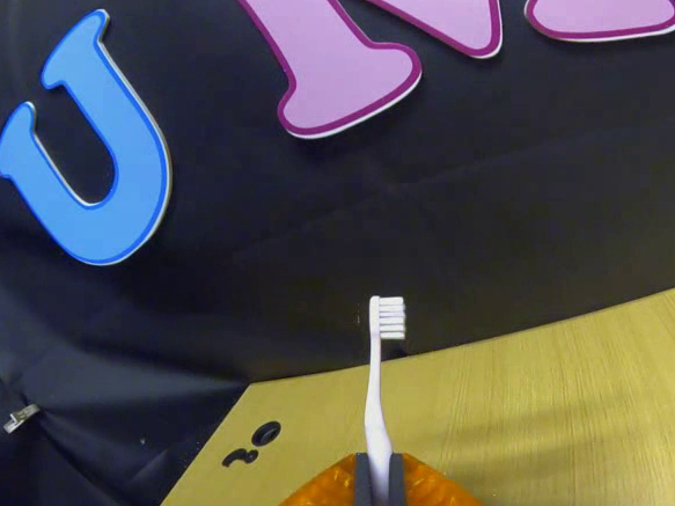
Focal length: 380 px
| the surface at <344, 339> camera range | 18.6 in |
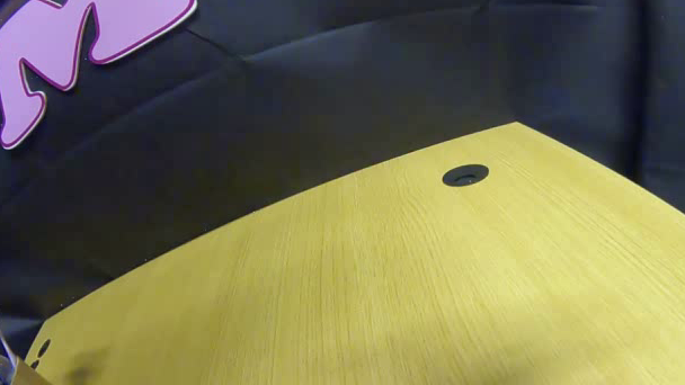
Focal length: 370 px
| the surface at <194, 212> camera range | 20.6 in |
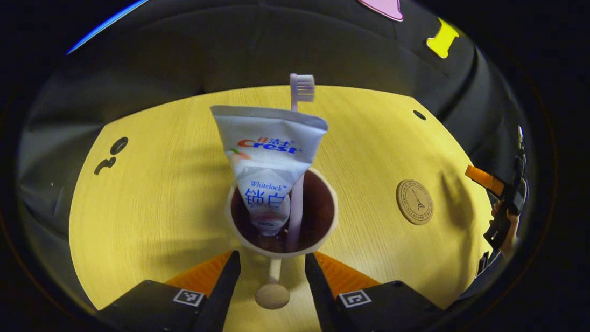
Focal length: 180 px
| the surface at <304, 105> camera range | 13.9 in |
